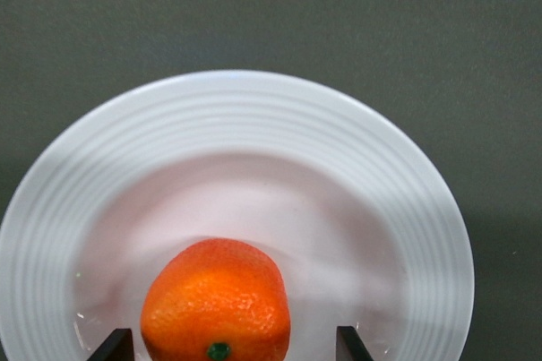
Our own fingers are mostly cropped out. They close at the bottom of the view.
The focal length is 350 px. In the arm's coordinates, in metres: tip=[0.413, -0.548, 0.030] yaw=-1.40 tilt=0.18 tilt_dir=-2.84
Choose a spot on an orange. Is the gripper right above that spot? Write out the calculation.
Orange: at (217, 315)
Spot straight below the gripper: (236, 349)
Offset right in the picture ≈ -0.005 m
Offset up in the picture ≈ 0.033 m
Picture right, in the arm's axes = (cos(yaw), sin(yaw)) = (cos(-1.40), sin(-1.40)) = (0.170, -0.985)
Picture up, in the arm's axes = (-sin(yaw), cos(yaw)) = (0.985, 0.170)
Move = offset right × picture right + offset up × picture up = -0.005 × (0.170, -0.985) + 0.033 × (0.985, 0.170) = (0.032, 0.011) m
Target = tip + move = (0.413, -0.548) + (0.032, 0.011) = (0.445, -0.537) m
Length of the move = √(0.032² + 0.011²) = 0.034 m
Lined up (within 0.02 m)? 0.034 ≥ 0.02, so no
